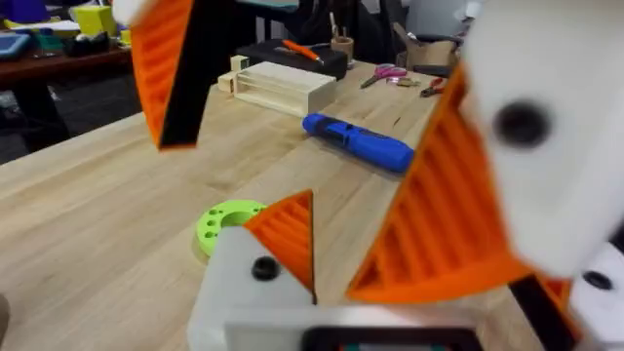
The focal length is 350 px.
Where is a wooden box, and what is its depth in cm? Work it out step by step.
Location: (283, 88)
Edge pixels: (225, 75), (332, 100)
Size in the image = √((332 − 225)² + (100 − 75)²) = 110 px
Physical size ≈ 23.7 cm
Depth = focal length × physical size ÷ size in the image = 350 × 23.7 ÷ 110 = 75.4 cm
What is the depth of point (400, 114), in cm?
71.6
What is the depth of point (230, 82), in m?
0.76
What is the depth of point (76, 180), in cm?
48.0
